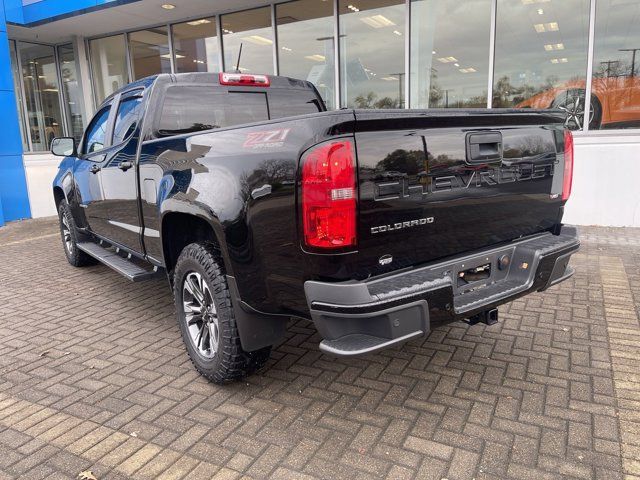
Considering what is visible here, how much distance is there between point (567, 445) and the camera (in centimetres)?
245

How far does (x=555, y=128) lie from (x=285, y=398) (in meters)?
2.42

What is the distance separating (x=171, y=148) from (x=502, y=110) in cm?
210

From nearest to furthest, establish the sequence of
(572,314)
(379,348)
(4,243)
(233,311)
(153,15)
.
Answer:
(379,348), (233,311), (572,314), (4,243), (153,15)

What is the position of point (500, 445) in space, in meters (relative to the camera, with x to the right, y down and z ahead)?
(0.89, 1.02, 2.46)

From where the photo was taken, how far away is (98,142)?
5016mm

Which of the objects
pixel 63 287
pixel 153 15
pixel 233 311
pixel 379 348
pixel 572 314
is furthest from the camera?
pixel 153 15

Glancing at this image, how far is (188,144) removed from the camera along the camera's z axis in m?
3.12

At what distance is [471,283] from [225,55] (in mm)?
9339

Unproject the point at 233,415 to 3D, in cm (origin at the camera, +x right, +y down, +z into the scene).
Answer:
(-49, 99, 281)

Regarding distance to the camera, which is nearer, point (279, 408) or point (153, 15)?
point (279, 408)

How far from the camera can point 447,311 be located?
2445mm

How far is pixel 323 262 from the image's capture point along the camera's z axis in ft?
7.48

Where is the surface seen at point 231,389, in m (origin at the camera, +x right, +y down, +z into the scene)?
(-0.55, 0.93, 3.10)

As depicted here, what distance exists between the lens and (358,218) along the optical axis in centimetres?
225

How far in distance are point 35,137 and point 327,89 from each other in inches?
293

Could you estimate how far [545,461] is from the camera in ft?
7.66

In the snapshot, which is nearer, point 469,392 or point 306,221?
point 306,221

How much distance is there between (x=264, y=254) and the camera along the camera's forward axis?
2518mm

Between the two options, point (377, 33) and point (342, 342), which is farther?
point (377, 33)

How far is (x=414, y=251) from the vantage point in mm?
2527

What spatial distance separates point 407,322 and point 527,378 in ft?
4.34

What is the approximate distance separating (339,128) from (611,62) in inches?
273
